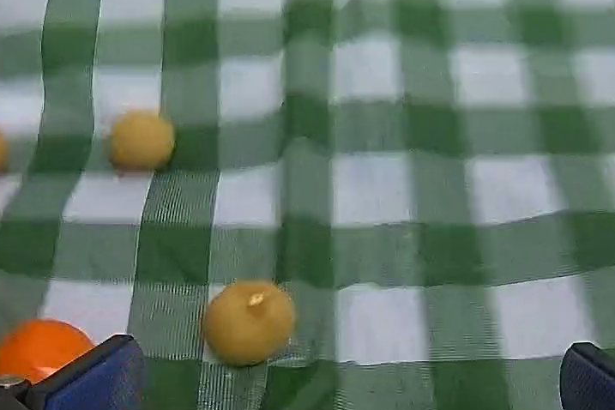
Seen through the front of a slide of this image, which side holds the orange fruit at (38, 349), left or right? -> left
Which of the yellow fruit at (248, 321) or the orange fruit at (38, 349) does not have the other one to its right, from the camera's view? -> the yellow fruit
